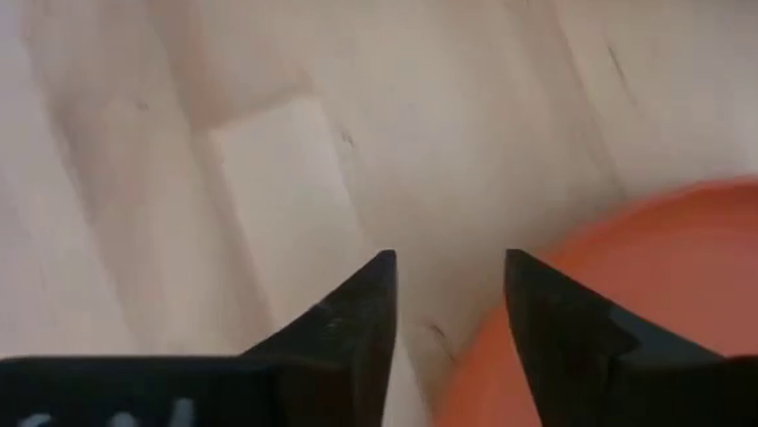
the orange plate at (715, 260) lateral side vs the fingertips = right
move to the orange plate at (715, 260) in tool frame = right 10.0 cm, then down 2.3 cm, then forward 4.3 cm
